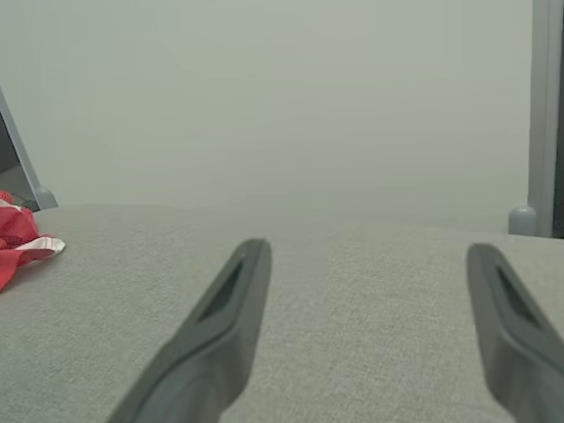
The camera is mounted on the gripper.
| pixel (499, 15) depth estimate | 59.4 centimetres |
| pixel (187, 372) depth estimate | 7.5 centimetres |
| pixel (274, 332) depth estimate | 29.6 centimetres |
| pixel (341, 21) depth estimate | 71.0 centimetres |
